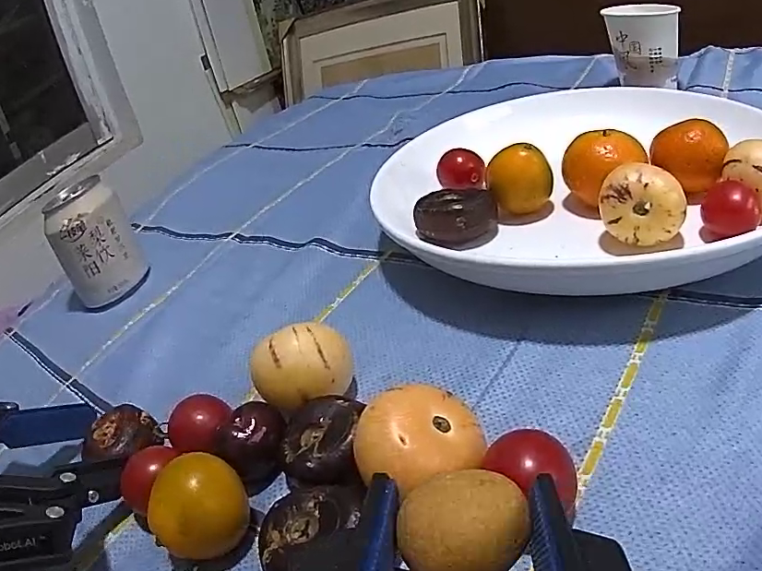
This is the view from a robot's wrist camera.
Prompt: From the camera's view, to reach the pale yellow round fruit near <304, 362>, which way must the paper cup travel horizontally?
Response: left

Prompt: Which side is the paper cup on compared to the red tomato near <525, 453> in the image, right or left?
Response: right

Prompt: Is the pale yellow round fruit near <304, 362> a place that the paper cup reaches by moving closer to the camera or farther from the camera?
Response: closer

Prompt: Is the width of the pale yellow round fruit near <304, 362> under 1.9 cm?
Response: No

